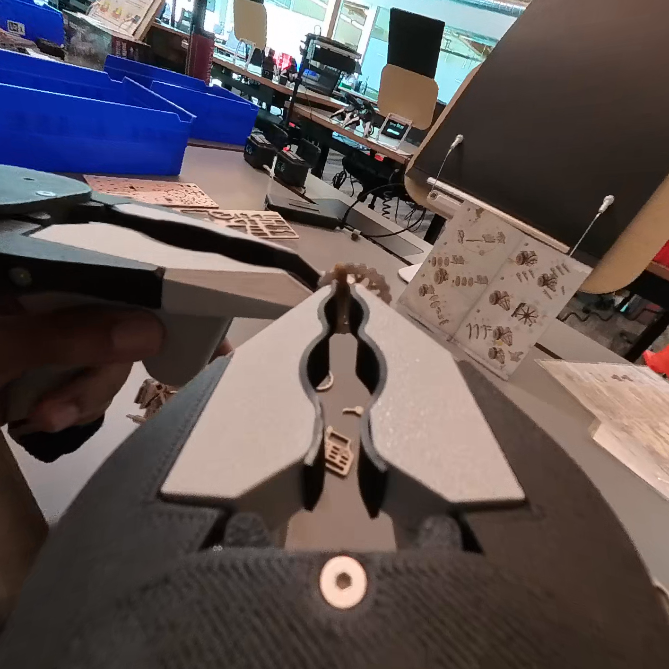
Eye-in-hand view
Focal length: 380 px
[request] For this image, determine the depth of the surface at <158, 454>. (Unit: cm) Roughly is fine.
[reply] 7 cm
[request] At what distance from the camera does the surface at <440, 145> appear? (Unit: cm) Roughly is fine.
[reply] 54 cm
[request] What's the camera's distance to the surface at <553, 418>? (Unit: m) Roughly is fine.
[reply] 0.43 m
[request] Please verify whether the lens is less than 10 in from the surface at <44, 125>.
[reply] no
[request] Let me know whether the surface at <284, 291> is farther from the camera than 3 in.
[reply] yes
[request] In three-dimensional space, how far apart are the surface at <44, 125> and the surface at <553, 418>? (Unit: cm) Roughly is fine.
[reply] 72 cm
